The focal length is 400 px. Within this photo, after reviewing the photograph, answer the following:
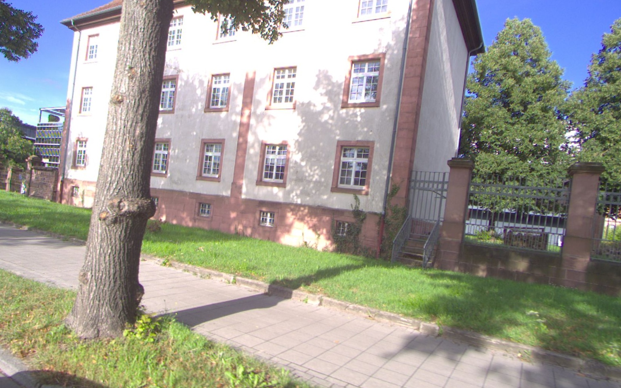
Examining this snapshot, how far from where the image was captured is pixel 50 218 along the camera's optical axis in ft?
43.7

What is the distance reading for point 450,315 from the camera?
590 cm

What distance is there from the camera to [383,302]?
6.21 meters

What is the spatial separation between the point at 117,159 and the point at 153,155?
0.36 metres

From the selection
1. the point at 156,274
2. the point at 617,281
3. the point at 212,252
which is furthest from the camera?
the point at 617,281

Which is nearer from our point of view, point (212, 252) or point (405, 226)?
point (212, 252)

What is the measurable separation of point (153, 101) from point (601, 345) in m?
6.03

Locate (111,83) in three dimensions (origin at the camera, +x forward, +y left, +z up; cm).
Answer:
(355, 180, 96)

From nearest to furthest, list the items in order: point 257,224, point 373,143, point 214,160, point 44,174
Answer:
1. point 373,143
2. point 257,224
3. point 214,160
4. point 44,174

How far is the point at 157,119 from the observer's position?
3.70 m

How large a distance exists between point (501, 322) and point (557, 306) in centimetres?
262

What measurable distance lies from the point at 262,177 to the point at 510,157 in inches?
729

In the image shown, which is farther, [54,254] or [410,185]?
[410,185]

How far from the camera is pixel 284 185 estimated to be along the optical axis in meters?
17.3

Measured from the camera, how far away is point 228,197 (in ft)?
61.3

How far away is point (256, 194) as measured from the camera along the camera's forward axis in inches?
707

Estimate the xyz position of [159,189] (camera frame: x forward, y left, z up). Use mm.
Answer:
(20933, 8166, 235)

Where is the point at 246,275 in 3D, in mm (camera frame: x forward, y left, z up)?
(7172, 1190, -1439)

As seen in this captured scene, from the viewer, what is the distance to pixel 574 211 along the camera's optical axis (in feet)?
40.6

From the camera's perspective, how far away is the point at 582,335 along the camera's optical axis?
5.72 metres

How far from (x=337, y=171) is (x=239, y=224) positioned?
525cm

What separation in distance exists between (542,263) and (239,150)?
42.0ft

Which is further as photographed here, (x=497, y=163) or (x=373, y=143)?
(x=497, y=163)
